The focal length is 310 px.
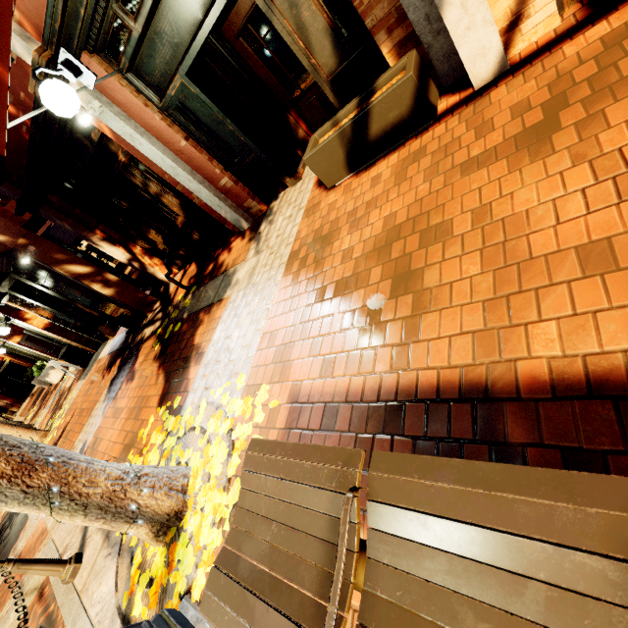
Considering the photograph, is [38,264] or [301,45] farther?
[38,264]

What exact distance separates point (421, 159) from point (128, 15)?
391 centimetres

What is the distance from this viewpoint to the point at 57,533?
4820mm

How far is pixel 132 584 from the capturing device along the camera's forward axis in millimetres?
2758

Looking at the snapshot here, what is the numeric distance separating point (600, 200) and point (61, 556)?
677 centimetres

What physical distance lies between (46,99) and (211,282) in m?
3.28

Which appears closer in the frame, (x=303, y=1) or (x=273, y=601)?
(x=273, y=601)

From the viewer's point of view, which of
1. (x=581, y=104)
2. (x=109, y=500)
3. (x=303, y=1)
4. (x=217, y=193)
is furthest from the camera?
(x=217, y=193)

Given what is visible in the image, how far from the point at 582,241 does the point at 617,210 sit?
0.21 m

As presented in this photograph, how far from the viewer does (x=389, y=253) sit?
2.64m

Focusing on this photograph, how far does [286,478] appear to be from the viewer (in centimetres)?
139

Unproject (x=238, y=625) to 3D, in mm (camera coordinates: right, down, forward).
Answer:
(-284, 1178, 1188)

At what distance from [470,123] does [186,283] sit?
630 cm

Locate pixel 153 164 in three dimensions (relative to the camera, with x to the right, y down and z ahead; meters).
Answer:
(-2.75, -2.57, 5.38)

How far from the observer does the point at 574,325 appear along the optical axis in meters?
1.44

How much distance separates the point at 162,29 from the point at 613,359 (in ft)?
17.7

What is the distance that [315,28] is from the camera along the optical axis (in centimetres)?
347

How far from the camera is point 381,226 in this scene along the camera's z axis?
291 centimetres

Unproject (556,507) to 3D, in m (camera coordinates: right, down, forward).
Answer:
(0.58, 0.46, 0.75)

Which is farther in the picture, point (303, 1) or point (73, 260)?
point (73, 260)

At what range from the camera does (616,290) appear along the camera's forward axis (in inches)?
54.8

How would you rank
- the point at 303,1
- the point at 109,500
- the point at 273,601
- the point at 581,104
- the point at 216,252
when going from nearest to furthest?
the point at 273,601 → the point at 581,104 → the point at 109,500 → the point at 303,1 → the point at 216,252

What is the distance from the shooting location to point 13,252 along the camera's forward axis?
690cm
